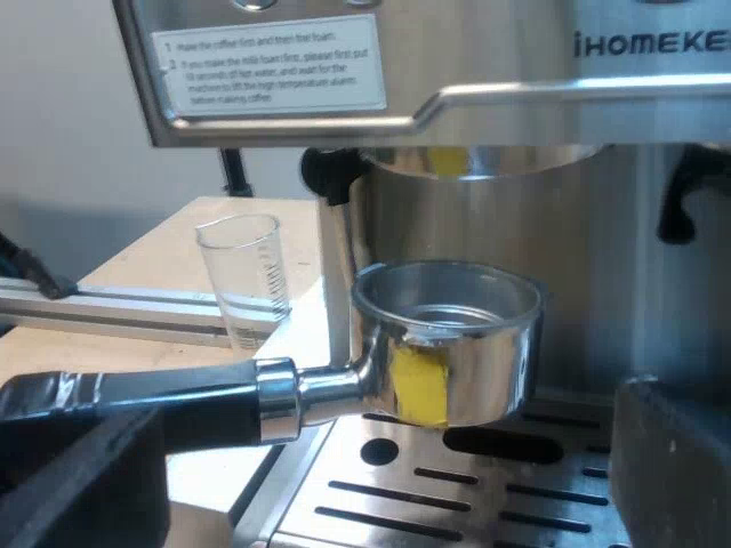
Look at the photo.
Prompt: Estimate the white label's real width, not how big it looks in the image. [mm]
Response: 25 mm

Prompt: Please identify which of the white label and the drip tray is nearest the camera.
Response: the white label

